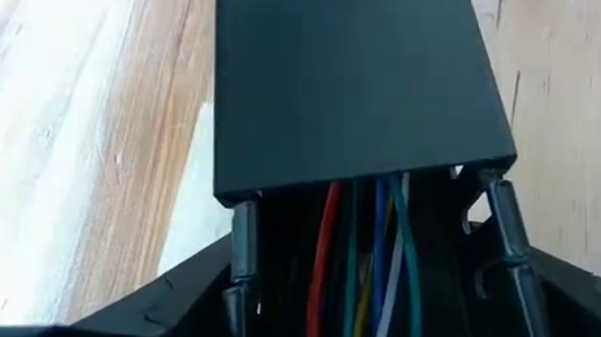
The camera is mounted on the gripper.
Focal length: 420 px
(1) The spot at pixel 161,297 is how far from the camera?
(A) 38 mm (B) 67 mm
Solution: B
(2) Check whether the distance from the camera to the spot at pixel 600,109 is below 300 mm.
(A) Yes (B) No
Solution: A
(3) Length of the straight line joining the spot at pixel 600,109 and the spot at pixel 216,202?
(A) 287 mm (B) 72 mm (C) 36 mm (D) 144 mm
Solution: D
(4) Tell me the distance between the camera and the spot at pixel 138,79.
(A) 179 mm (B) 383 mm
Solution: A
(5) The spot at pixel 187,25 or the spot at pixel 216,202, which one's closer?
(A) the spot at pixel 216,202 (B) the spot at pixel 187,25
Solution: A
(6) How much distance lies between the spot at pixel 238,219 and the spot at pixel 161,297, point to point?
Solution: 20 mm.
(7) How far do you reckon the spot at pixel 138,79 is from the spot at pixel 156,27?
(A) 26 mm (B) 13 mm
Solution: A
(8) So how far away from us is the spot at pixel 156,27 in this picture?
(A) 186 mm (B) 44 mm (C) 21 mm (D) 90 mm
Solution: A
